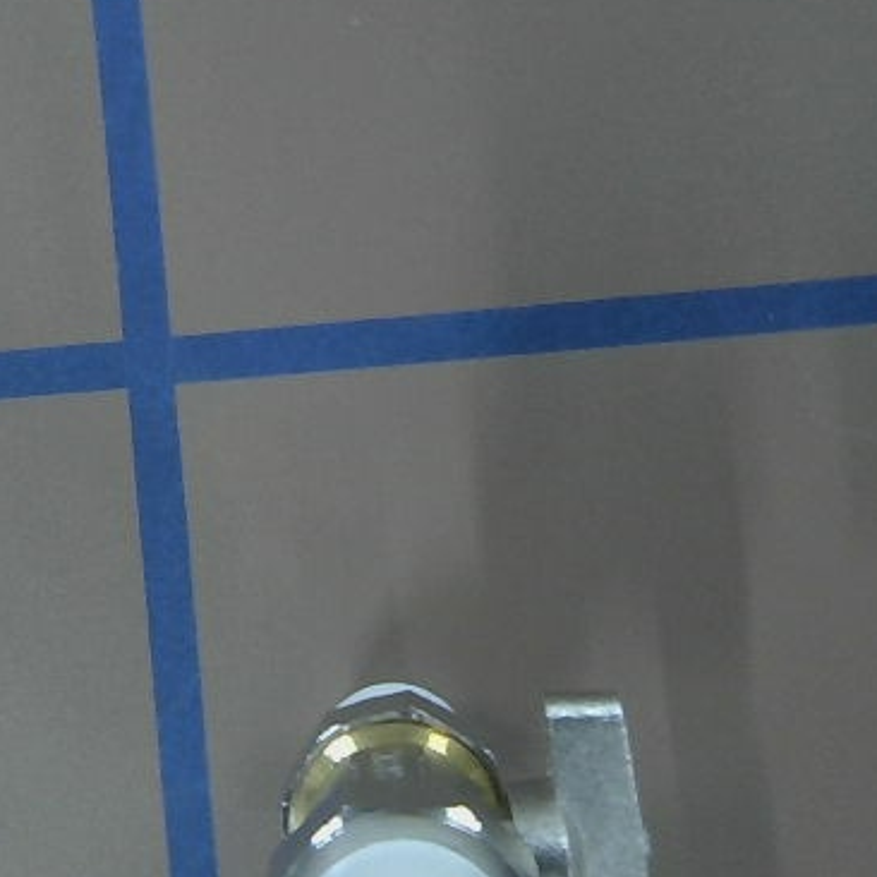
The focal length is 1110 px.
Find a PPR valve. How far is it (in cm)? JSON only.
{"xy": [408, 827], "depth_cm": 15.5}
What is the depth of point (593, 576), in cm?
23.3
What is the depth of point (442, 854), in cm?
15.0
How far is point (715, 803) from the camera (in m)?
0.23
